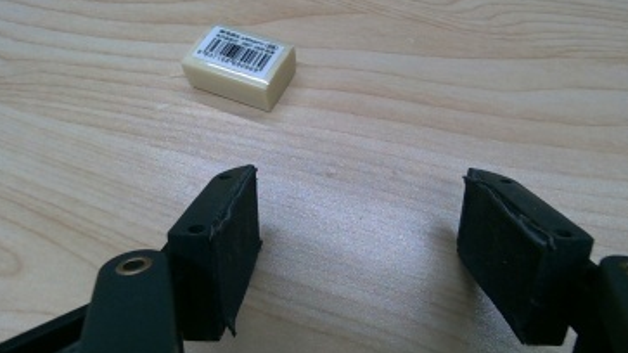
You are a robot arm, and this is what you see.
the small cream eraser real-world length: 34 millimeters
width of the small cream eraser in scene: 23 millimeters
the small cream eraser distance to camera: 123 millimeters
